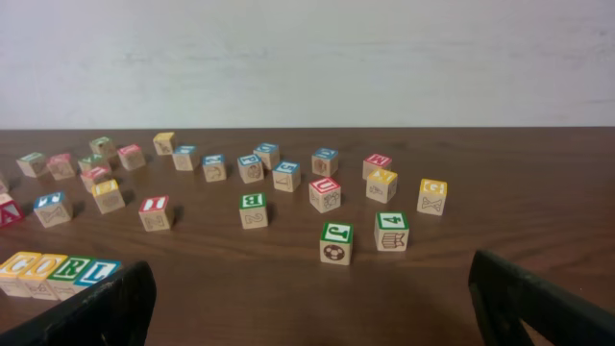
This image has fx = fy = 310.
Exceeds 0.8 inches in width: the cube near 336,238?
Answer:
Yes.
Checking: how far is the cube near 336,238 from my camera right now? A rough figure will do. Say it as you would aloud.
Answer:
Twelve inches.
